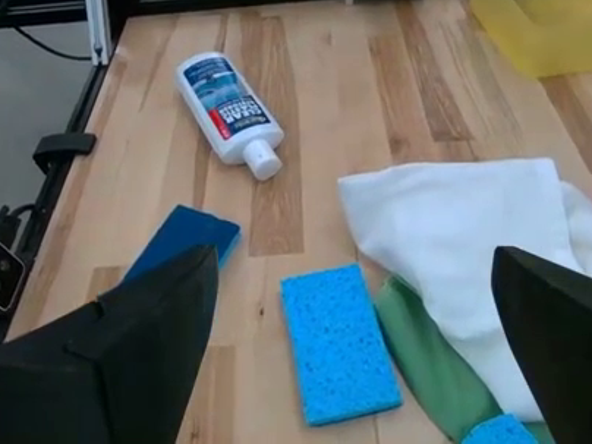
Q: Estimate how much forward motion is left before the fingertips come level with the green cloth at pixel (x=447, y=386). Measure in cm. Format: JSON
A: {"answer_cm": 15.3}
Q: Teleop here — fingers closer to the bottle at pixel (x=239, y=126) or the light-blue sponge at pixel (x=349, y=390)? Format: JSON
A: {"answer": "light-blue sponge"}
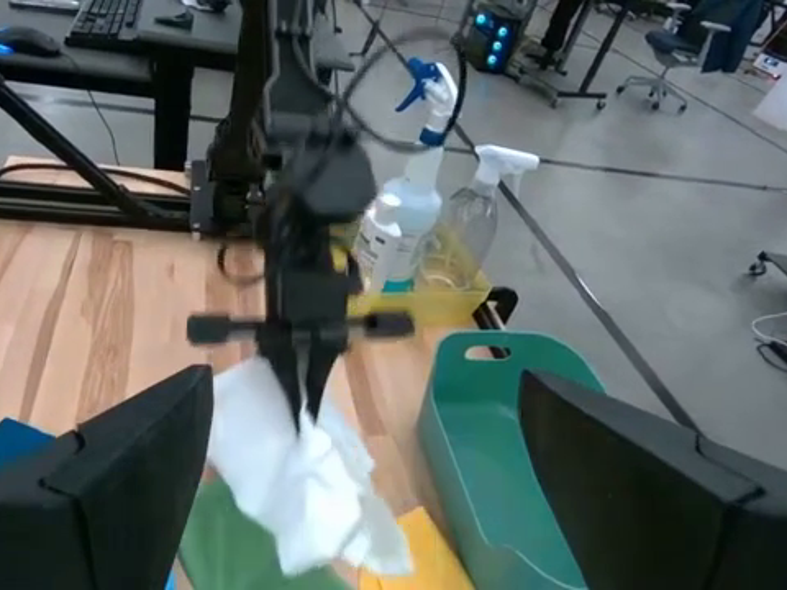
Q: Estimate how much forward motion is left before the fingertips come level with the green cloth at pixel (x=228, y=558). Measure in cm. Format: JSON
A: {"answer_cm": 27.1}
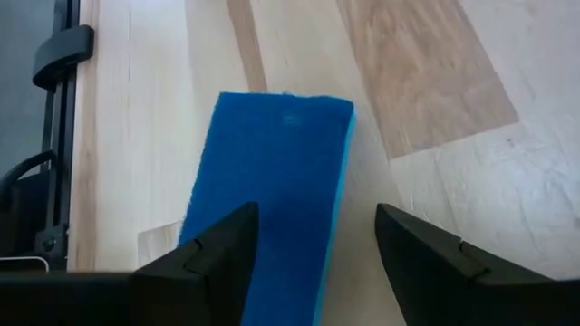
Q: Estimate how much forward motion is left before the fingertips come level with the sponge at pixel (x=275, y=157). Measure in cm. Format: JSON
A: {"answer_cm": 1.9}
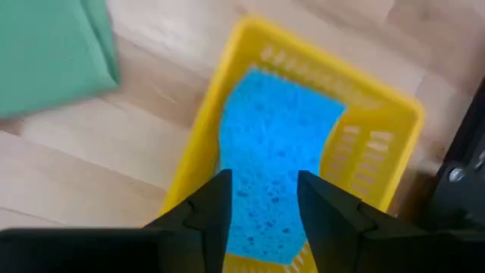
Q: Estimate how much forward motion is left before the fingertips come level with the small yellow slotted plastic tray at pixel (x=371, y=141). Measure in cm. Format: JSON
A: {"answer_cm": 4.9}
